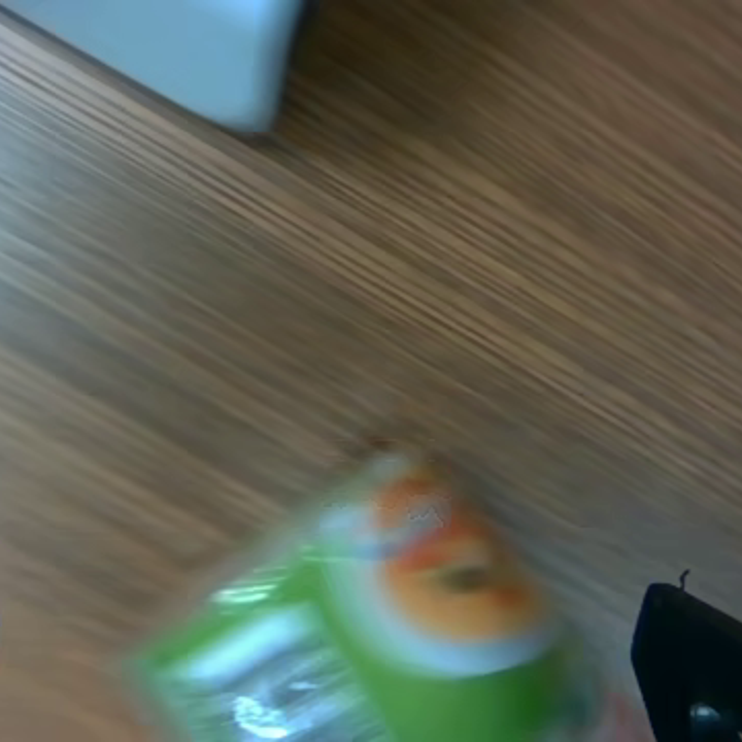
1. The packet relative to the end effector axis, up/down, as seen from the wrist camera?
Down by 5.1cm.
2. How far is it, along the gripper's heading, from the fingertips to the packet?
About 4.5cm.
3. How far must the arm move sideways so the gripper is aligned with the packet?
Right by 1.6cm.
